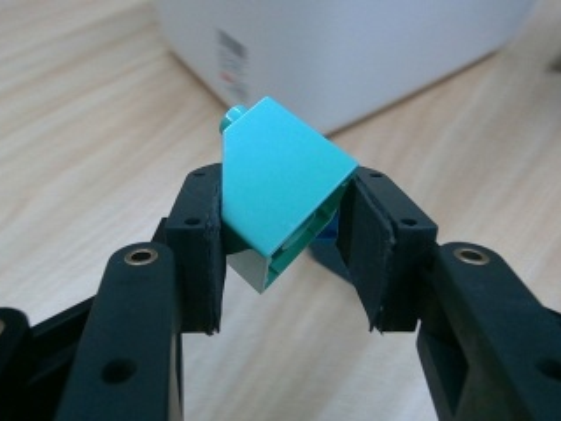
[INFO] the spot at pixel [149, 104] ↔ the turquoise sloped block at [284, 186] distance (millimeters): 189
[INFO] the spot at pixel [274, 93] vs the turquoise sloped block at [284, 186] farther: spot at pixel [274, 93]
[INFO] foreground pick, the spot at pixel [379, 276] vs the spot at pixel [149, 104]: spot at pixel [379, 276]
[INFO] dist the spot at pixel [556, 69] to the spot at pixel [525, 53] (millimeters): 26
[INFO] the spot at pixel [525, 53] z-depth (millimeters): 310
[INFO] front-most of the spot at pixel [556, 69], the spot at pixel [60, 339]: spot at pixel [60, 339]
